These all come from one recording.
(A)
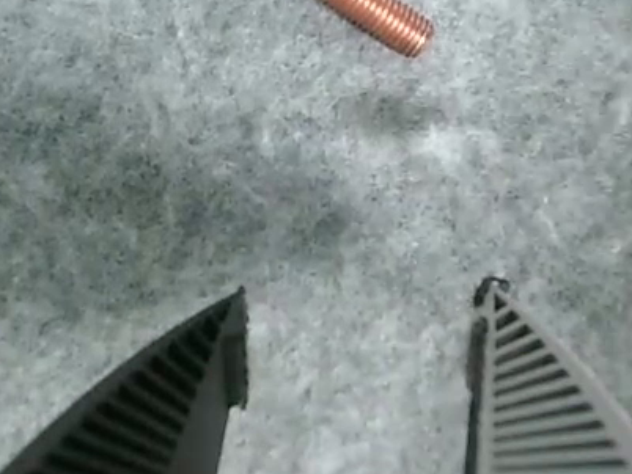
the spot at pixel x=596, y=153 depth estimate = 17 cm.
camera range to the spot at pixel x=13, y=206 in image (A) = 14 cm.
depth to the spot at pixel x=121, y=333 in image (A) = 15 cm.
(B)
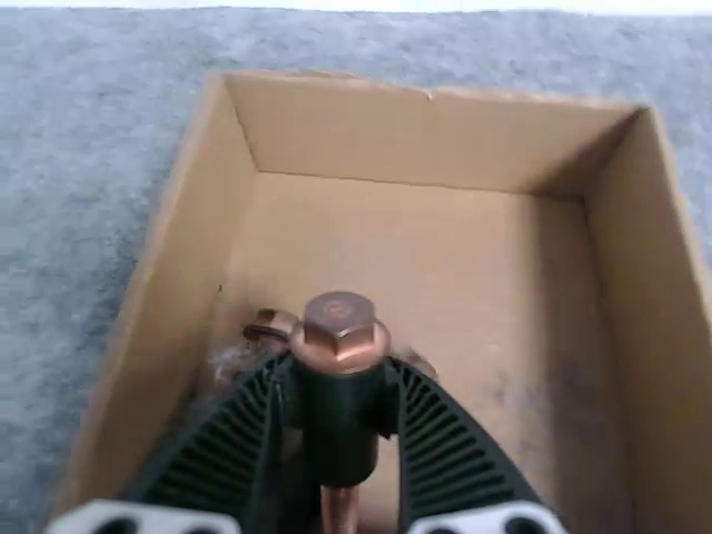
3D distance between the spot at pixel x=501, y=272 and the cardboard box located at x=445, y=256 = 2 cm.
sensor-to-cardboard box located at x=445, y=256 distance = 20 cm.
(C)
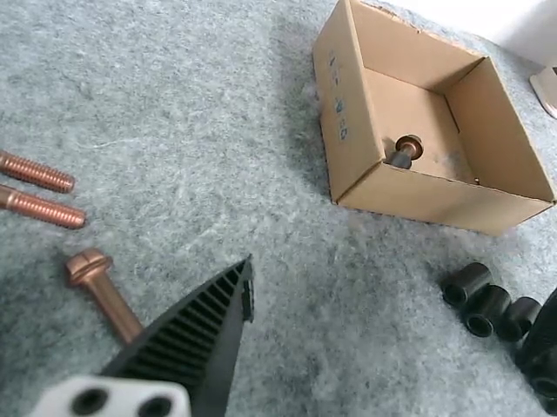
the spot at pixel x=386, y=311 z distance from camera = 23 cm.
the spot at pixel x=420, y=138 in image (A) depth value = 16 cm.
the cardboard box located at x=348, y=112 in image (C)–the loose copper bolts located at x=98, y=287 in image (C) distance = 18 cm.
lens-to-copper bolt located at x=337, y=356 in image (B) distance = 10 cm.
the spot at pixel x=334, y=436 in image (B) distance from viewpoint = 11 cm.
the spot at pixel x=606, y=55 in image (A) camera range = 17 cm.
